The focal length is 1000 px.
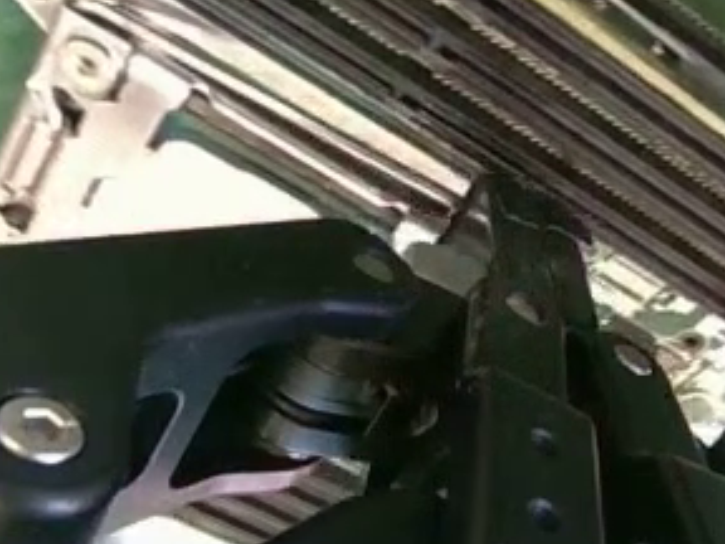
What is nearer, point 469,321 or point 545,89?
point 469,321

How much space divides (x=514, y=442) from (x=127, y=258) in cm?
3.9

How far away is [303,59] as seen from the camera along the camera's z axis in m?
0.153

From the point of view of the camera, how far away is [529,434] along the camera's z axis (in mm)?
90

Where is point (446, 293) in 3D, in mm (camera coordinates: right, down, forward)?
(11, 3, 124)

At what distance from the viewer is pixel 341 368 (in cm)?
10.7

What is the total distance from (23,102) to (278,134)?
4.2 cm

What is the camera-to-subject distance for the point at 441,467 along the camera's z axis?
0.300 feet

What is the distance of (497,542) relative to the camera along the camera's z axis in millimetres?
75

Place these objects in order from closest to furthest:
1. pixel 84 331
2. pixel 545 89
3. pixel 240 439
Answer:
pixel 84 331, pixel 240 439, pixel 545 89

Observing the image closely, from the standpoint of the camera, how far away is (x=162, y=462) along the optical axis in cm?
9.5

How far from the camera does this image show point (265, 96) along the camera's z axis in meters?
0.158

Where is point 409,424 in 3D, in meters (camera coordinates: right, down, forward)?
(0.005, 0.017, 0.111)

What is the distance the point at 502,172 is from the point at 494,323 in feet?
0.160

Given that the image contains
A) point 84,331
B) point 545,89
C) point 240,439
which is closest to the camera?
point 84,331

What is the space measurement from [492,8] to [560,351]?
0.173 feet

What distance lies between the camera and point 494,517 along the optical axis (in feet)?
0.254

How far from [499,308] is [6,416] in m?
0.063

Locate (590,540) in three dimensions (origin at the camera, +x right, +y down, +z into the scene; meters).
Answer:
(0.019, 0.022, 0.080)

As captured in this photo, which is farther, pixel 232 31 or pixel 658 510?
pixel 232 31

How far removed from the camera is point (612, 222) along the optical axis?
16.2 cm

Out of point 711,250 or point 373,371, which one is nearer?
point 373,371

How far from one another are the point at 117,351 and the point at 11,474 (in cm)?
1.7
